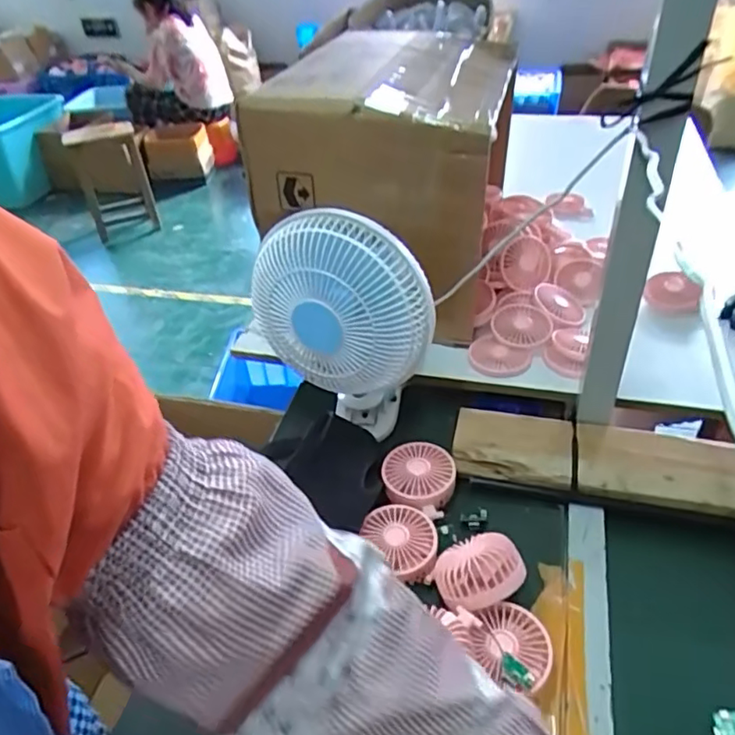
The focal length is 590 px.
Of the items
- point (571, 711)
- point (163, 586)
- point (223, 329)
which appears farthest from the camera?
point (223, 329)

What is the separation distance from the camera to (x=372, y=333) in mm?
631

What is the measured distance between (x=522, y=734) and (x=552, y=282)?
79.5 centimetres

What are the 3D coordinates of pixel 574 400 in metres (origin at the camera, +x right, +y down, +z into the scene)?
(0.288, 0.046, 0.821)

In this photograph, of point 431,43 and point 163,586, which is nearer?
point 163,586

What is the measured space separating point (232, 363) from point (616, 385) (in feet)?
5.239

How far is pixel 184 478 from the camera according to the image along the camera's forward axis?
260mm

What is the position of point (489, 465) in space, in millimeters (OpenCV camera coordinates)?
(152, 122, 736)

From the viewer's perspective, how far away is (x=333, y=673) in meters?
0.313

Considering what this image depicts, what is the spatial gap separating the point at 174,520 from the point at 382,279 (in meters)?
0.387

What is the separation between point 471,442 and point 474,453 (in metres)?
0.018

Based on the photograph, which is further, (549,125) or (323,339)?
(549,125)

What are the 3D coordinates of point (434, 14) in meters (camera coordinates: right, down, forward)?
(0.149, -0.782, 1.307)

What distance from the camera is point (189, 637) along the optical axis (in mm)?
260

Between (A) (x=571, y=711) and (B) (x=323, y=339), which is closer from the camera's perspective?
(A) (x=571, y=711)

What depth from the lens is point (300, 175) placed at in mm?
791

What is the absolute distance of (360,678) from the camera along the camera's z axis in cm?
31.7

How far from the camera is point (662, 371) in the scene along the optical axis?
0.844 metres

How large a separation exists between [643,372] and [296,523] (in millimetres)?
674

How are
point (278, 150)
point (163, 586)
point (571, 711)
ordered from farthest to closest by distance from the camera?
point (278, 150) → point (571, 711) → point (163, 586)

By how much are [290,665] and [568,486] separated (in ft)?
1.615

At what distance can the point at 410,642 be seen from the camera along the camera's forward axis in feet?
1.076

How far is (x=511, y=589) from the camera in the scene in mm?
570
